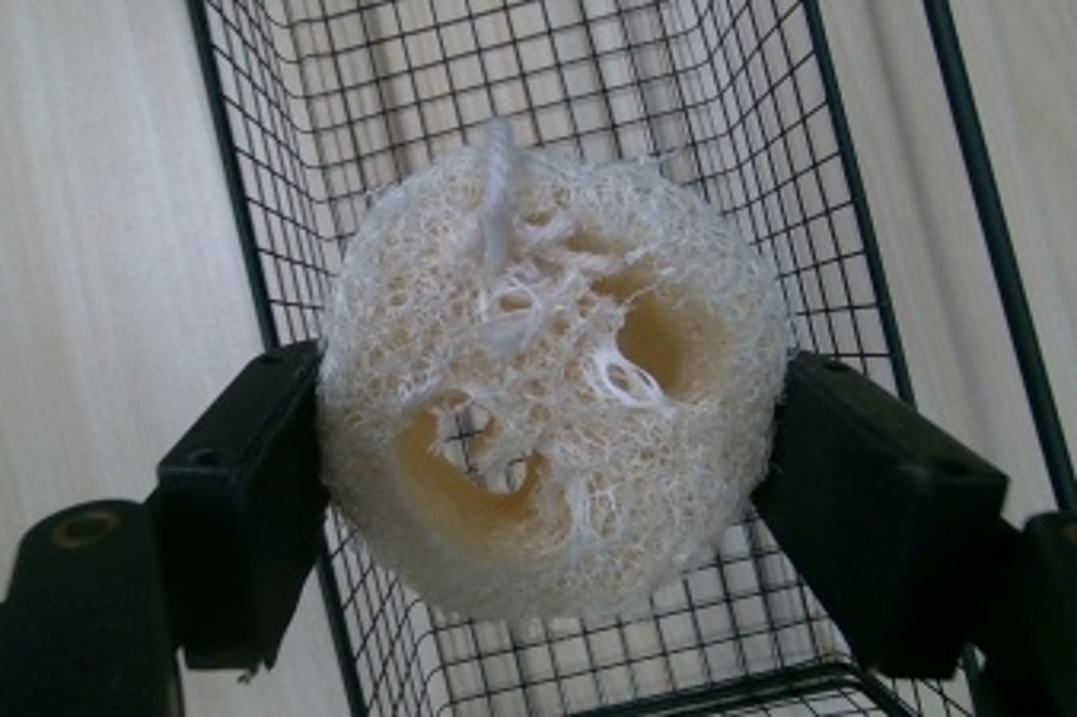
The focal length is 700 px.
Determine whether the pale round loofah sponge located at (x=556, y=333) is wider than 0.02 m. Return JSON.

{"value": true}

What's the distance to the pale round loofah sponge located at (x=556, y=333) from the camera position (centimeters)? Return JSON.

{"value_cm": 7}

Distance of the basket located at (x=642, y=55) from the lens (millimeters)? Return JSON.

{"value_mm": 242}

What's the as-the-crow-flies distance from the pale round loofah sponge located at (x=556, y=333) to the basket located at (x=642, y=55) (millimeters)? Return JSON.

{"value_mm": 205}

